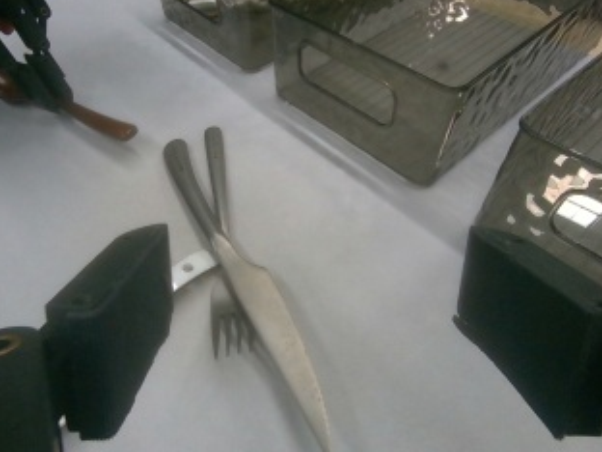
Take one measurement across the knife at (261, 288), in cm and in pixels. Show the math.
Actual size ≈ 1.9 cm
Opposite edges: (241, 300), (273, 282)
Size in pixels = sqrt((273 - 241)^2 + (300 - 282)^2) = 37 px
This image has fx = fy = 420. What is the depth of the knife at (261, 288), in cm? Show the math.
Distance = focal length * actual size / size in pixels = 420 * 1.9 / 37 = 21.6 cm
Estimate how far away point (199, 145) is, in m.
0.312
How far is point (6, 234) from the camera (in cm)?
26.8
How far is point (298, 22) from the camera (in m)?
0.272
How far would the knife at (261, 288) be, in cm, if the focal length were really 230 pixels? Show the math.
Distance = focal length * actual size / size in pixels = 230 * 1.9 / 37 = 11.8 cm
